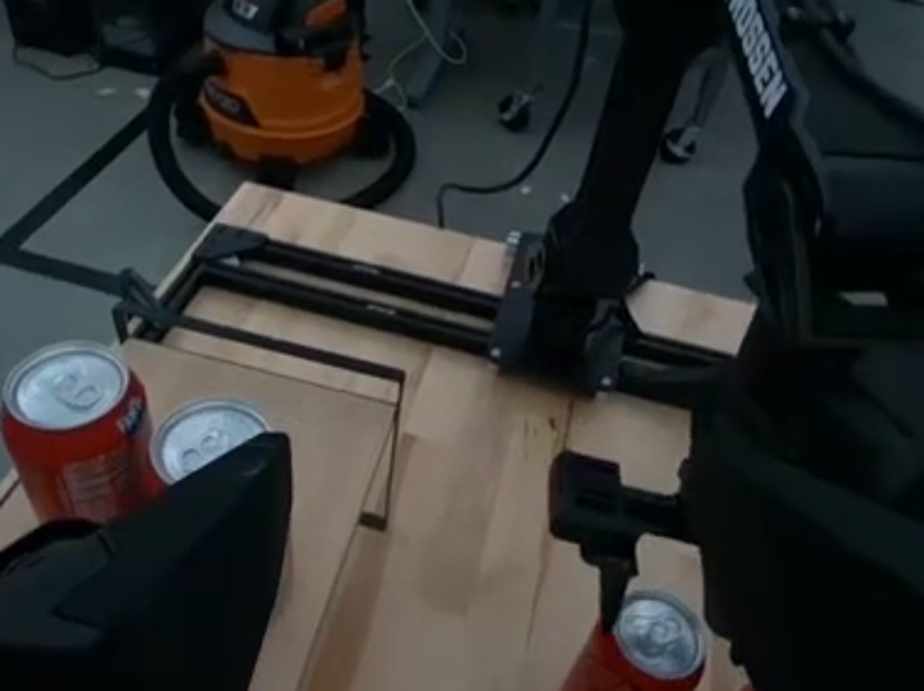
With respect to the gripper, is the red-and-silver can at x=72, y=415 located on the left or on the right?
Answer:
left
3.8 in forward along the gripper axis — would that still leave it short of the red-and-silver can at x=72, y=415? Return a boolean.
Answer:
true
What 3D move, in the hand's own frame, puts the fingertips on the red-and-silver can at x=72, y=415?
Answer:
6.4 in to the left, 3.7 in down, 8.4 in forward
